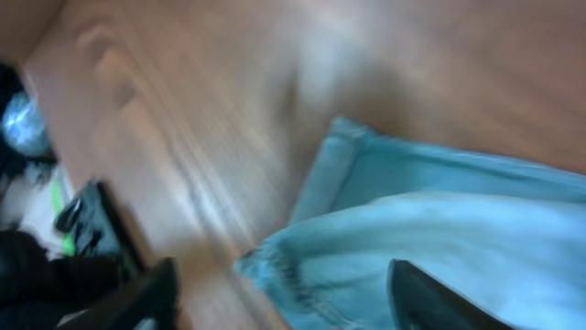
Answer this for the image: pixel column 155, row 166 closer to the camera than pixel column 270, row 127? (Y/N)

N

Compared to pixel column 233, row 16, how much farther from the lens is pixel column 106, row 91? Use cm.

around 7.6 centimetres

Camera distance of pixel column 262, row 301? Use cm.

around 29.4 centimetres

Tell me the distance from the camera to pixel column 502, row 278. Use cm.

around 22.3 centimetres

How far does the camera sit from pixel column 467, row 192? Use cm.

around 24.3 centimetres

Tell me how far it is between pixel column 233, row 16 and pixel column 502, row 278. Use cm.

around 40.3 centimetres

